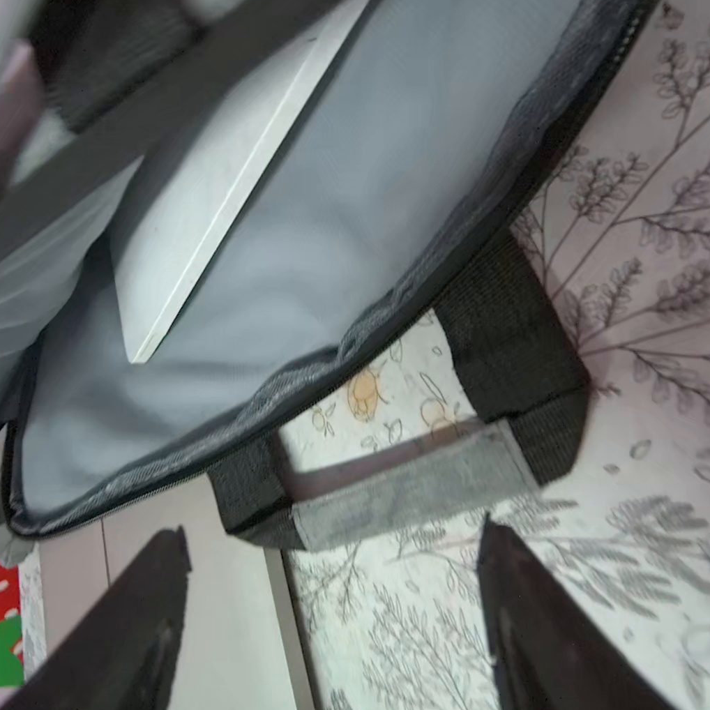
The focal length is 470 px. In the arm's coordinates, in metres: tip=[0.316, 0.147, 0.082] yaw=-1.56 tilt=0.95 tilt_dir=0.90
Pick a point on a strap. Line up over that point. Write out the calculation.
Strap: pixel (439, 476)
Where the gripper would land: (503, 486)
Offset right in the image ≈ -0.023 m
Offset up in the image ≈ -0.002 m
Image right, in the arm's axes = (cos(yaw), sin(yaw)) = (cos(-1.56), sin(-1.56)) = (0.011, -1.000)
Image up, in the arm's axes = (-sin(yaw), cos(yaw)) = (1.000, 0.011)
Move = offset right × image right + offset up × image up = -0.023 × (0.011, -1.000) + (-0.002) × (1.000, 0.011) = (-0.002, 0.023) m
Goal = tip + move = (0.316, 0.147) + (-0.002, 0.023) = (0.314, 0.170) m
Length of the move = √((-0.002)² + 0.023²) = 0.023 m
Lined up before moving (within 0.02 m)? 0.023 ≥ 0.02, so no
